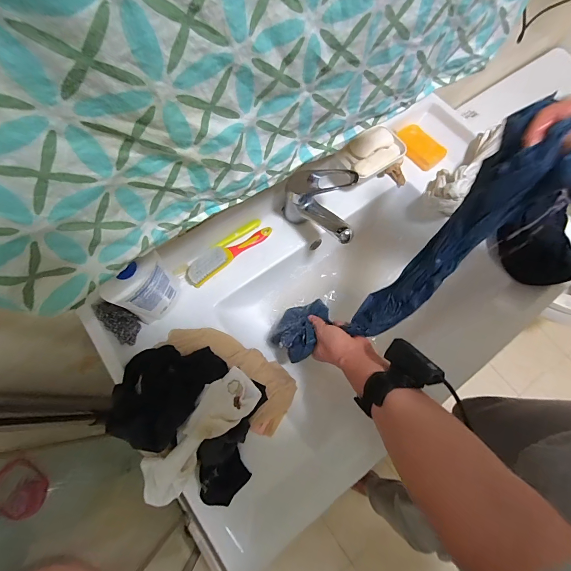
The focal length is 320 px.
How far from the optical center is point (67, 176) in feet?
0.607

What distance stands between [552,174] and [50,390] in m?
0.948

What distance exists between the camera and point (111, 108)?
0.168 m

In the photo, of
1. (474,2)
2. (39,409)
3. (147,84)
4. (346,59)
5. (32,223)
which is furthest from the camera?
(39,409)

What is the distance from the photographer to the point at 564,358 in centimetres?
135.9

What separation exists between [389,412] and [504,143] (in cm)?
34.1

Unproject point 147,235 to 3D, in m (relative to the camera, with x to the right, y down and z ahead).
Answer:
(-0.108, -0.039, 0.253)

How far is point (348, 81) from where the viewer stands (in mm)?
254

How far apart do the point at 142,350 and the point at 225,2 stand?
0.466m

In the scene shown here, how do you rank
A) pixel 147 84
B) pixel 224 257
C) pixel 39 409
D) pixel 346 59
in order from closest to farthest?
pixel 147 84
pixel 346 59
pixel 224 257
pixel 39 409

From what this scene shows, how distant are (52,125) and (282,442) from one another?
47.5 centimetres

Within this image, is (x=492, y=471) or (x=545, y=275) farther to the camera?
(x=545, y=275)

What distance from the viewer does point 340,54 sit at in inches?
8.90

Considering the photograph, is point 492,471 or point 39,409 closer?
point 492,471

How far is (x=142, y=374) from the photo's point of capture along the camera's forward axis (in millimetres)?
460

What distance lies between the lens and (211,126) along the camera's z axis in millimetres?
211

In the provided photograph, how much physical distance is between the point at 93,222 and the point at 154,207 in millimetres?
44

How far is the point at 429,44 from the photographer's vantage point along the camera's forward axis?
0.896 feet

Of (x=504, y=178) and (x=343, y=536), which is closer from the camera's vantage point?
(x=504, y=178)

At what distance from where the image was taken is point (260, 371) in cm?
52.1

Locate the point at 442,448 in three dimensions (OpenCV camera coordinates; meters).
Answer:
(0.151, 0.157, 0.311)

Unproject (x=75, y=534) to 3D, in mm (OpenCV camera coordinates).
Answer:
(-634, 751, 977)
